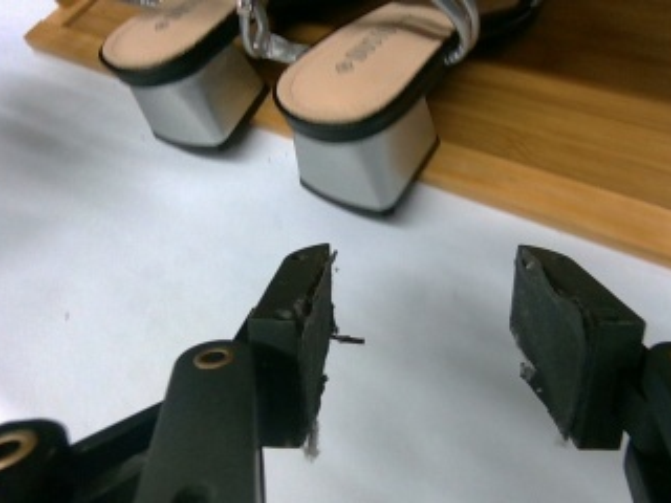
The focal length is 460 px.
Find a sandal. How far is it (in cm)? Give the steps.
Position in the image: (351, 89)
Edges: (299, 61), (428, 111)
Span in the image = sqrt((428 - 299)**2 + (111 - 61)**2) = 138 px
Real span ~ 5.5 cm
Distance from the camera = focal length * real span / span in the image = 460 * 5.5 / 138 = 18.3 cm
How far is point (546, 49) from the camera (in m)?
0.238
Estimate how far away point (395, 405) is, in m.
0.172
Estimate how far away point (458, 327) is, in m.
0.181
